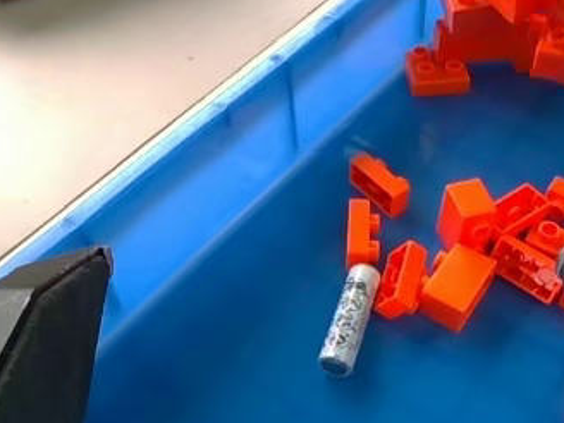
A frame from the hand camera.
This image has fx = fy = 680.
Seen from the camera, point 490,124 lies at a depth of 32.8 centimetres.
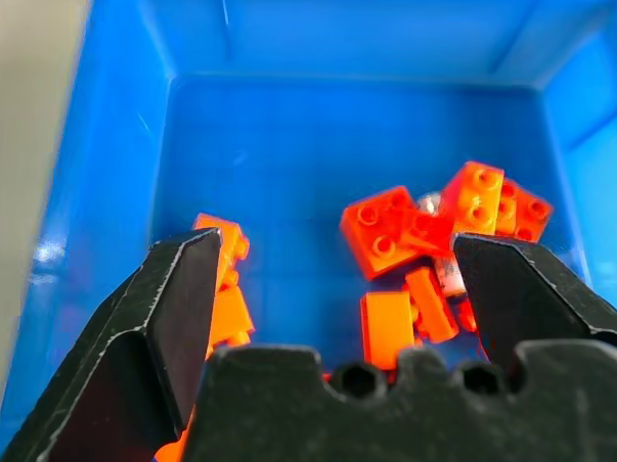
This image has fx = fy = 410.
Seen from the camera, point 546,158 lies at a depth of 20.6 centimetres.
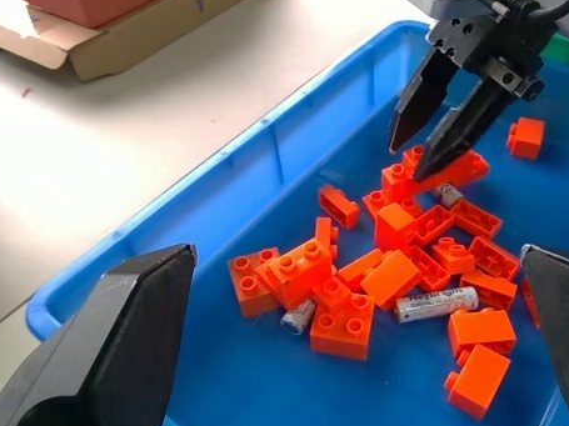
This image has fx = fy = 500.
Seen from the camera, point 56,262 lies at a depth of 31.4 centimetres.
